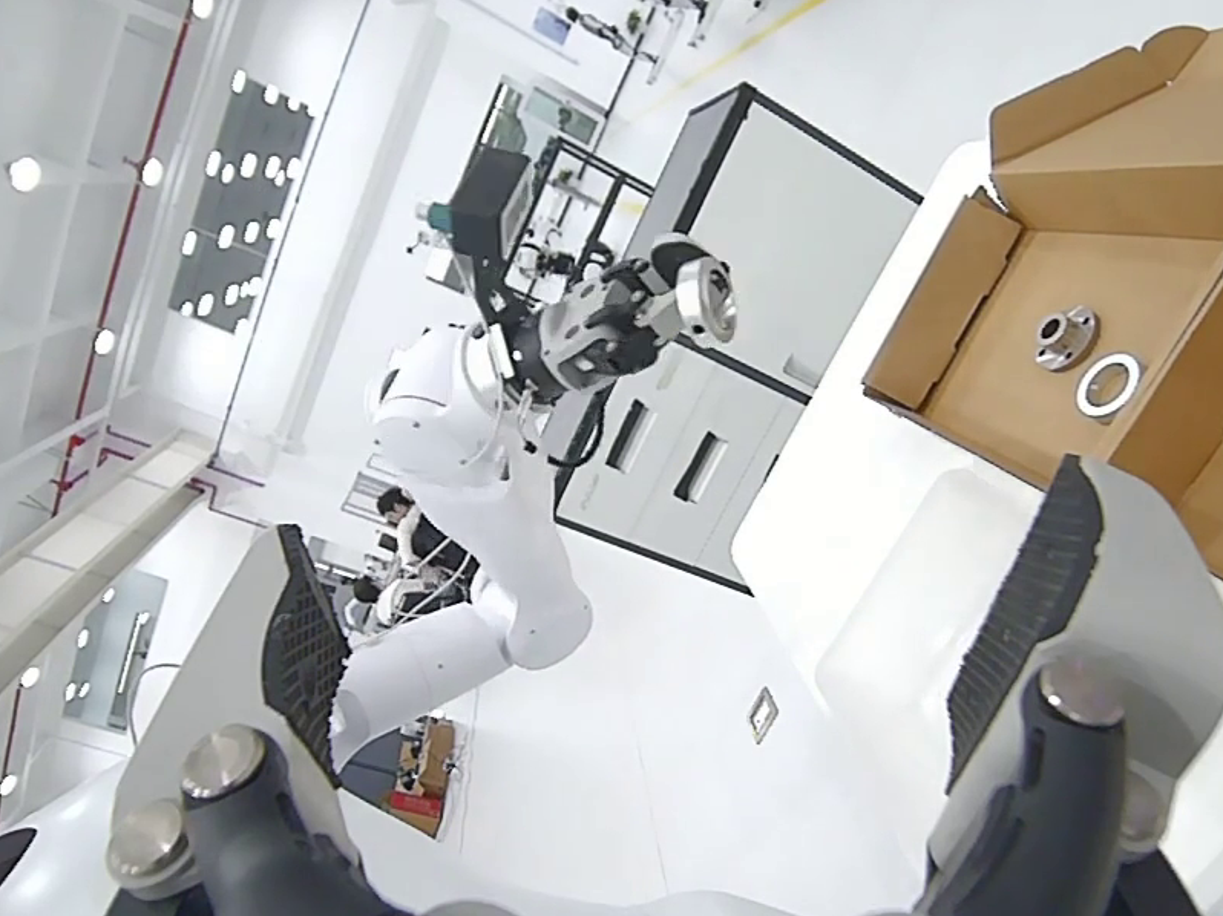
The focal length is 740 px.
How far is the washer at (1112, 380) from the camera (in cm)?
51.2
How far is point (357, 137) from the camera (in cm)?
546.2
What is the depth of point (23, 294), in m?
4.251
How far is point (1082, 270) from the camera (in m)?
0.608
